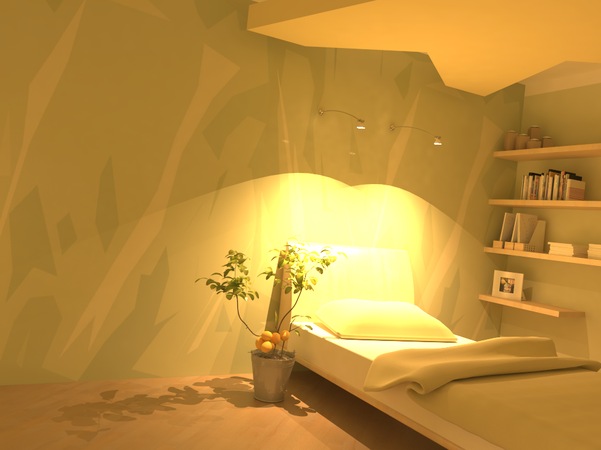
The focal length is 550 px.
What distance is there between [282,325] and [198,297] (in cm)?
58

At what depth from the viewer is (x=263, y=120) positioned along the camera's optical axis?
3.55 metres

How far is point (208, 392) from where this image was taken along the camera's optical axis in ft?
10.3

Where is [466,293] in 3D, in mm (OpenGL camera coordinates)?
(1366, -568, -4501)

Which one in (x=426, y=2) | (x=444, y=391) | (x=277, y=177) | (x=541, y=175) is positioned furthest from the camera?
(x=541, y=175)

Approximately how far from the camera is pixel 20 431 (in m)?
2.37

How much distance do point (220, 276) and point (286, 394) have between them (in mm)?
829

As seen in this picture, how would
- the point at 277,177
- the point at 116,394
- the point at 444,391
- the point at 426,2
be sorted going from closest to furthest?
the point at 444,391
the point at 426,2
the point at 116,394
the point at 277,177

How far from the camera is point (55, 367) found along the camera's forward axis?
3.04 m

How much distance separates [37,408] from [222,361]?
1.16 metres

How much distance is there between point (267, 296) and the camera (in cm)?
364

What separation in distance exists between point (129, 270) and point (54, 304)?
432 mm

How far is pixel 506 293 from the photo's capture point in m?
4.43

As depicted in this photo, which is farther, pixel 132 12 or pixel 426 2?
pixel 132 12

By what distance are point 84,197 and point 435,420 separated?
216 centimetres

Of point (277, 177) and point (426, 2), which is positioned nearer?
point (426, 2)

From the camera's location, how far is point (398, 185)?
13.5ft

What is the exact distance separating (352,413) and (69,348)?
1621 millimetres

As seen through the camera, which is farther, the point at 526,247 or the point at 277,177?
the point at 526,247

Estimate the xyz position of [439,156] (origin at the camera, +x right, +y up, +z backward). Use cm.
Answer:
(109, 54, -429)

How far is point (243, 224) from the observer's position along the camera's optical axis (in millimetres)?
3526

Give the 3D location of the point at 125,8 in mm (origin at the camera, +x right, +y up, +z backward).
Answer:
(-997, 1236, -3108)

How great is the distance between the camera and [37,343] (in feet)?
9.80
